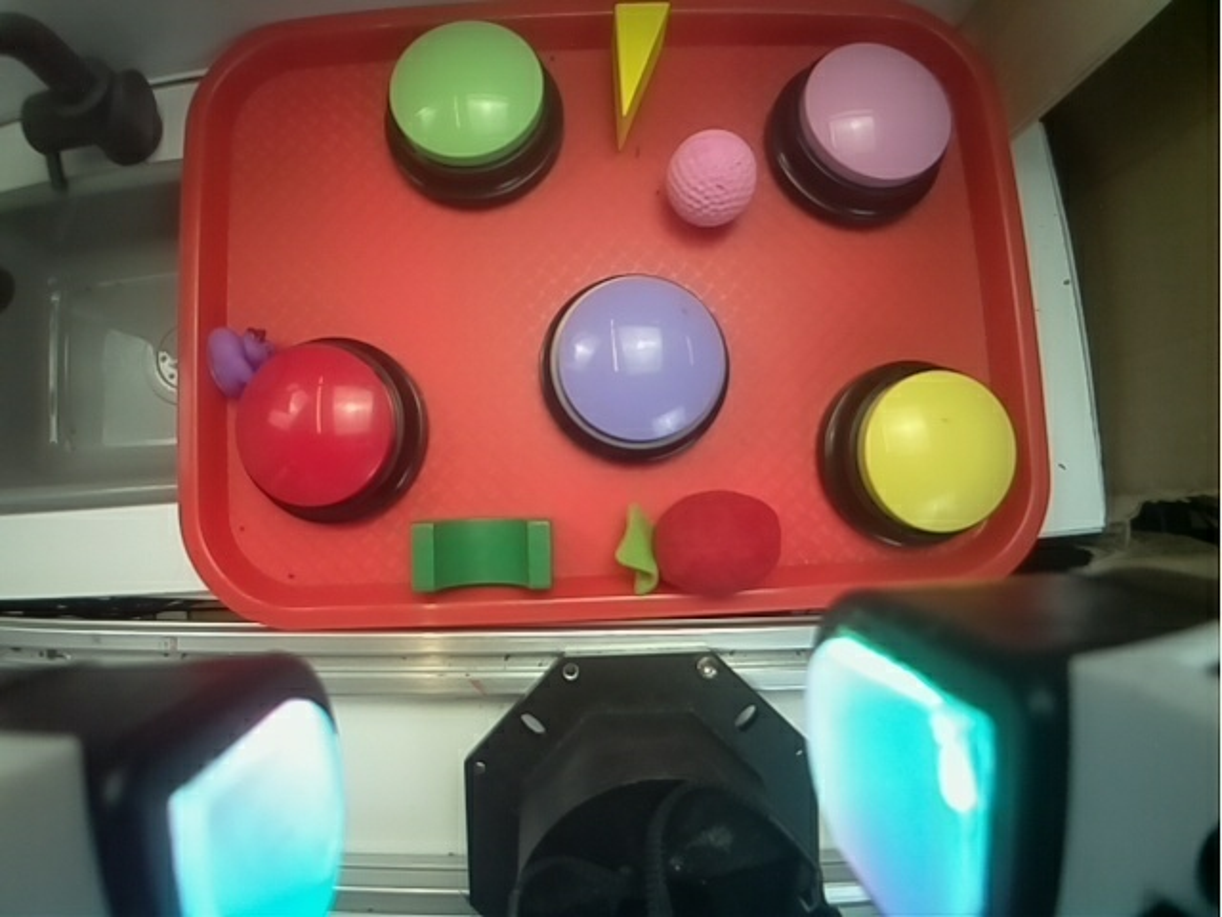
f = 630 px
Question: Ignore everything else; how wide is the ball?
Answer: 41mm

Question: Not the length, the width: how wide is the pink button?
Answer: 71mm or so.

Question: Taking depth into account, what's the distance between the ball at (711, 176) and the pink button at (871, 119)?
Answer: Close to 81mm.

